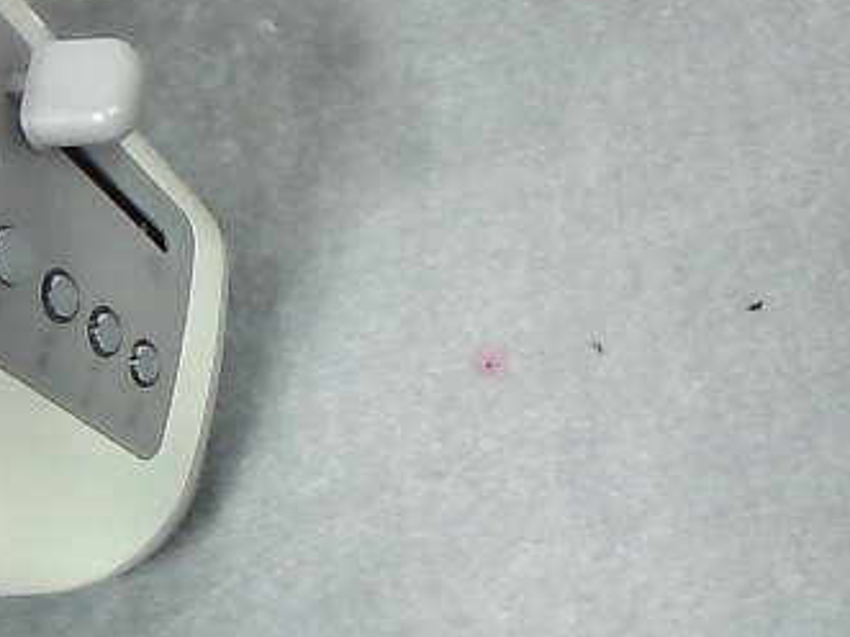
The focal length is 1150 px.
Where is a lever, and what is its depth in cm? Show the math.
Position in the image: (78, 93)
Opposite edges: (19, 93), (139, 93)
Size in pixels = 139 − 19 = 120 px
True size ≈ 2.9 cm
Depth = focal length × true size ÷ size in pixels = 1150 × 2.9 ÷ 120 = 27.8 cm
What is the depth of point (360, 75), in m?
0.432
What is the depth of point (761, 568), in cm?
34.3
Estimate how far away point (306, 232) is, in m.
0.415
